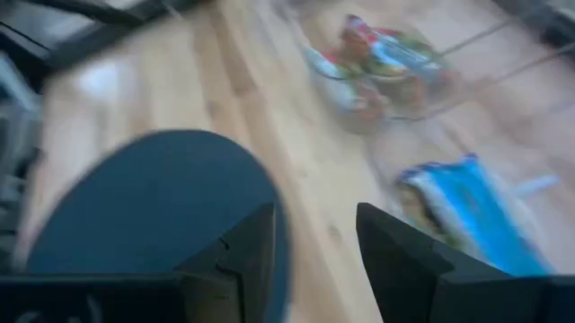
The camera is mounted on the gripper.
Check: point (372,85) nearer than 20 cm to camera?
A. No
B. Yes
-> A
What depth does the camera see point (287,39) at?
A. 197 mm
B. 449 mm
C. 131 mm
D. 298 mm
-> B
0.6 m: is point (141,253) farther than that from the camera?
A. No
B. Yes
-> A
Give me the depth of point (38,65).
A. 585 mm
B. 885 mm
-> A
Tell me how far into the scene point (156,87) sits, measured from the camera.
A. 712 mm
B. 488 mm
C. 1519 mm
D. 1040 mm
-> B
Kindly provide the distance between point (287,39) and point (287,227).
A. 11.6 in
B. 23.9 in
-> A
